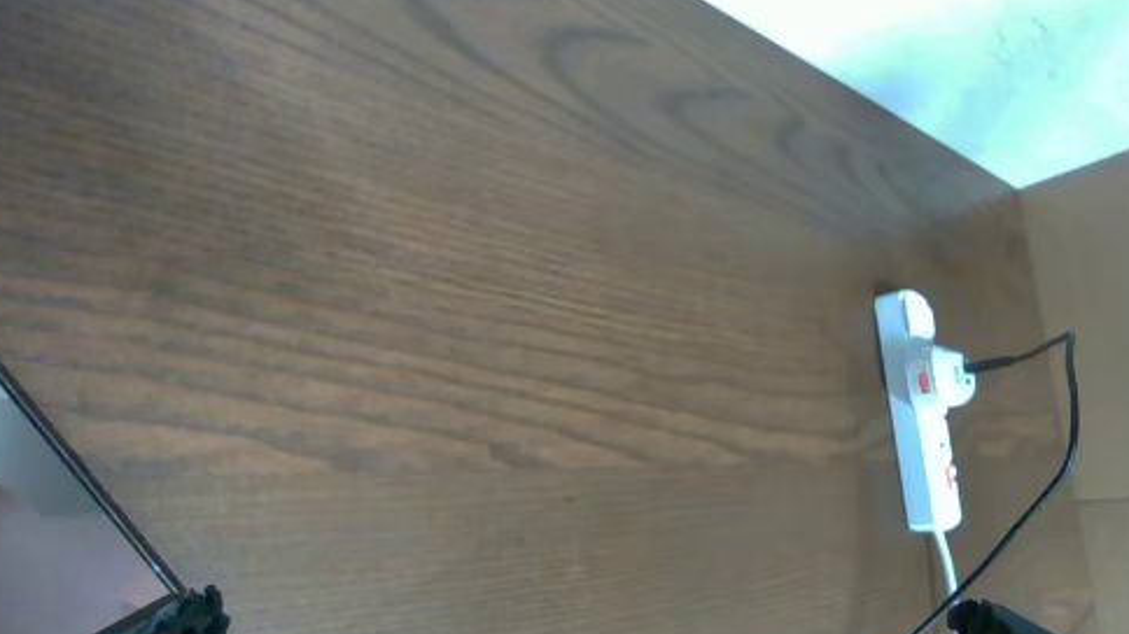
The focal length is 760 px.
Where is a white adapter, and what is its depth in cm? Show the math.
Position in the image: (929, 381)
Edges: (915, 293), (953, 528)
Apparent span = sqrt((953 - 915)^2 + (528 - 293)^2) = 238 px
Real span ≈ 20.4 cm
Distance from the camera = focal length * real span / apparent span = 760 * 20.4 / 238 = 65.1 cm
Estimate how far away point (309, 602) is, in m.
0.302
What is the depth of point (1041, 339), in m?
0.979
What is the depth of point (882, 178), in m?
0.741
